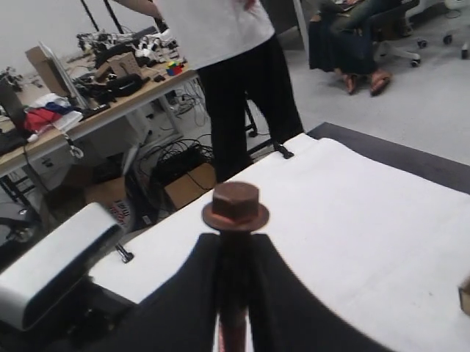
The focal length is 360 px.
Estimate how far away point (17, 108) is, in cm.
175.2
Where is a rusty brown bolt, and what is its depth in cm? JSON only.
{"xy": [236, 209], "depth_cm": 10.5}
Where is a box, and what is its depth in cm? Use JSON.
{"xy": [42, 64], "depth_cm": 185.0}
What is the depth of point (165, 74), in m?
1.785
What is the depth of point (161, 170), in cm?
216.6
